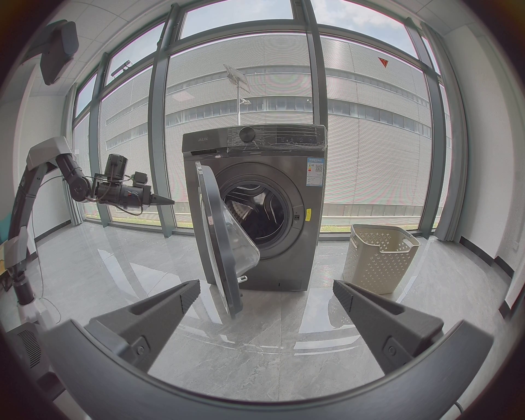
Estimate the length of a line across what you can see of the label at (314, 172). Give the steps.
True size ~ 10.8 cm
Opposite edges: (314, 186), (315, 157)
Apparent size = sqrt((315 - 314)**2 + (186 - 157)**2) = 29 px
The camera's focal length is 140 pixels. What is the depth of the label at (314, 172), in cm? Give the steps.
Distance = focal length * true size / apparent size = 140 * 10.8 / 29 = 52.1 cm
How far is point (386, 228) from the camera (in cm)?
72.3
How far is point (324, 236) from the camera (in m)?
1.256
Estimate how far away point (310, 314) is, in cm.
59.3
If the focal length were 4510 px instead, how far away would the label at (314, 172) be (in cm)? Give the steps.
Distance = focal length * true size / apparent size = 4510 * 10.8 / 29 = 1679.6 cm
